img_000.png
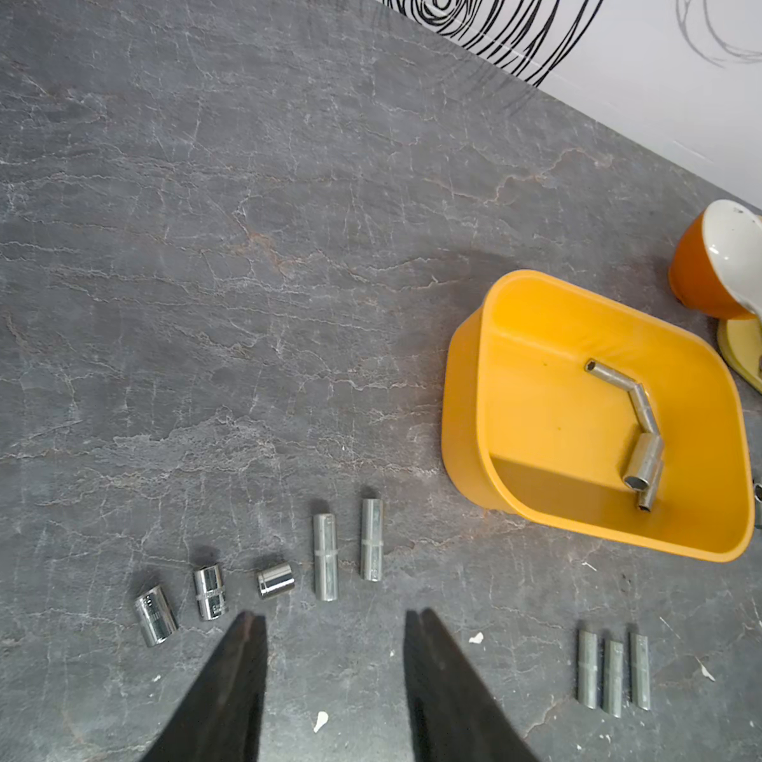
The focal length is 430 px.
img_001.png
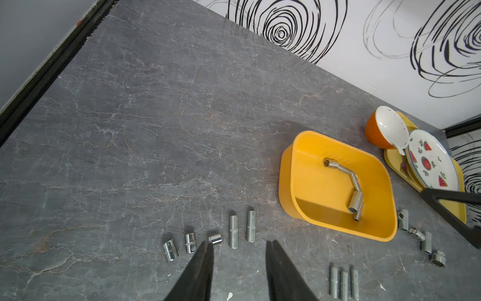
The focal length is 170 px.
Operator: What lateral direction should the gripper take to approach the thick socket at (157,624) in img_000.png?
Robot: Left
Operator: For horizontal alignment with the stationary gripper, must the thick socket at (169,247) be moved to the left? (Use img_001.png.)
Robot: No
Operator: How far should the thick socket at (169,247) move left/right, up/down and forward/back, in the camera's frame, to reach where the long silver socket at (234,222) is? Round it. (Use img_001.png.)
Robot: Right by 9 cm, up by 2 cm and forward by 4 cm
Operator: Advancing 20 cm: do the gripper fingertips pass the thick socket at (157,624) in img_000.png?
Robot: Yes
